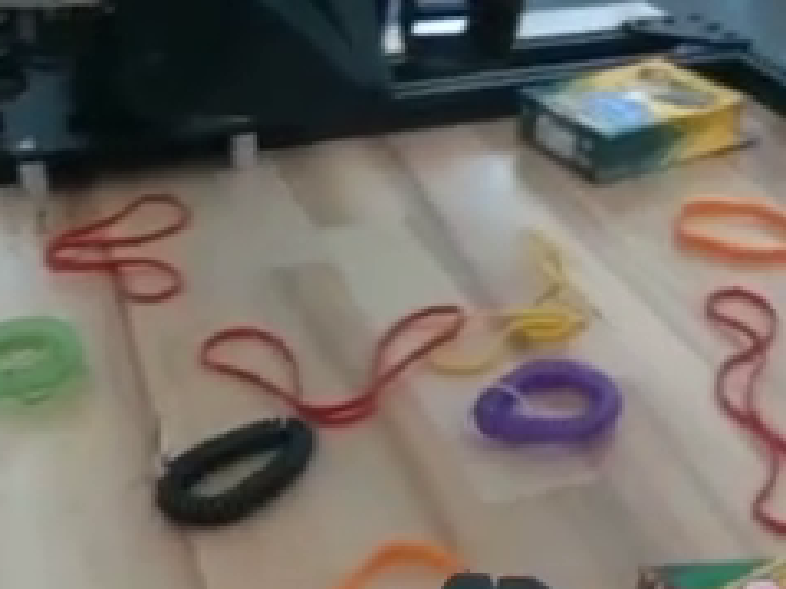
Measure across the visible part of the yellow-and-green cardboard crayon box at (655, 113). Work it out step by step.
Real span ≈ 11.1 cm
Endpoints: (534, 144), (735, 94)
Apparent span = √((735 − 534)² + (144 − 94)²) = 207 px
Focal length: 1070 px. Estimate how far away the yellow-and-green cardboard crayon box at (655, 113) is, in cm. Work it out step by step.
Depth = focal length × real span ÷ apparent span = 1070 × 11.1 ÷ 207 = 57.4 cm
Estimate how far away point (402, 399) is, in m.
0.394
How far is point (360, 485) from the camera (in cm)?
35.6
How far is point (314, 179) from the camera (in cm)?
54.7
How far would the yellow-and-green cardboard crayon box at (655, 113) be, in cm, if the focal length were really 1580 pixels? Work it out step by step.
Depth = focal length × real span ÷ apparent span = 1580 × 11.1 ÷ 207 = 84.7 cm
